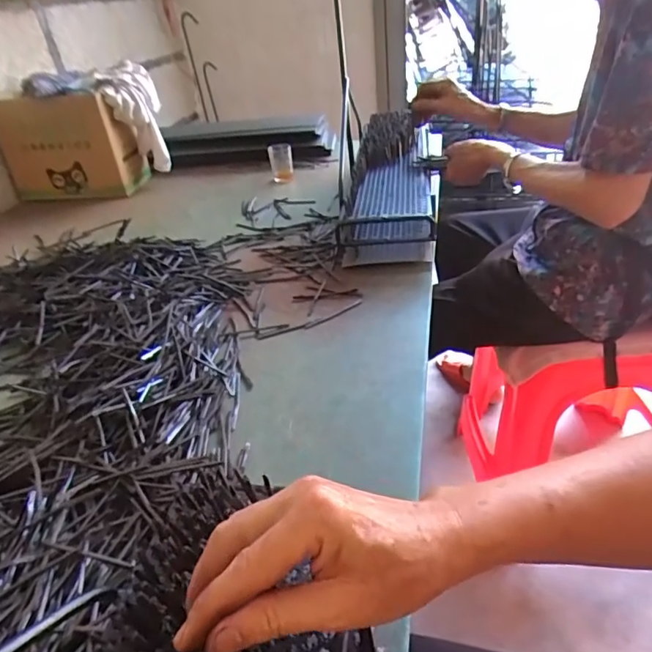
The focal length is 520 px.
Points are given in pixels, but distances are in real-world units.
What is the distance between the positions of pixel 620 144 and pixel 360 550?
0.60 meters

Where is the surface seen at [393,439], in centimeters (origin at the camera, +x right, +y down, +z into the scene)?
(6.8, 11.5, 52.4)

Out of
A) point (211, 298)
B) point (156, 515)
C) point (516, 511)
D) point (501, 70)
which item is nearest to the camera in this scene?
point (516, 511)

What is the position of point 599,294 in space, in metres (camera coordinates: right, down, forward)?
(0.400, -0.047, 0.759)

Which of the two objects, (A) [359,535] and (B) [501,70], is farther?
(B) [501,70]

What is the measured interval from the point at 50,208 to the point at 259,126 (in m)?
0.58

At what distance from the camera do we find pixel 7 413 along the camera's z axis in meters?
0.62

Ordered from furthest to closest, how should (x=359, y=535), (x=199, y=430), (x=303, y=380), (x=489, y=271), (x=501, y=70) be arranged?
(x=501, y=70) → (x=489, y=271) → (x=303, y=380) → (x=199, y=430) → (x=359, y=535)

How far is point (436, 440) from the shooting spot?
1.34m

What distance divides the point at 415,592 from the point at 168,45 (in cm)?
236.7

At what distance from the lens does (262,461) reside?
51.3 centimetres

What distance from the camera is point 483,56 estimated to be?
2.57 m

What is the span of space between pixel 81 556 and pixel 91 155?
1.12 m

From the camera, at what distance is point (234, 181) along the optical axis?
1.34 meters

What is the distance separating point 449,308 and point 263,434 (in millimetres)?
454

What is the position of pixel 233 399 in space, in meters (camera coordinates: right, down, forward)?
(-0.105, 0.083, 0.588)

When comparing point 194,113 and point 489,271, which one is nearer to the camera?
point 489,271

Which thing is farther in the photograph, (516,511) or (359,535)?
(516,511)

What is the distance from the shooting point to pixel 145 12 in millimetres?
1894

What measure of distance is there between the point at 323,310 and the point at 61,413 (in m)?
0.36

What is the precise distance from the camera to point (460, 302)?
34.14 inches

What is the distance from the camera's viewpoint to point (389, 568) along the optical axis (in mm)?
234

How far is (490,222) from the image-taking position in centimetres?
118.6
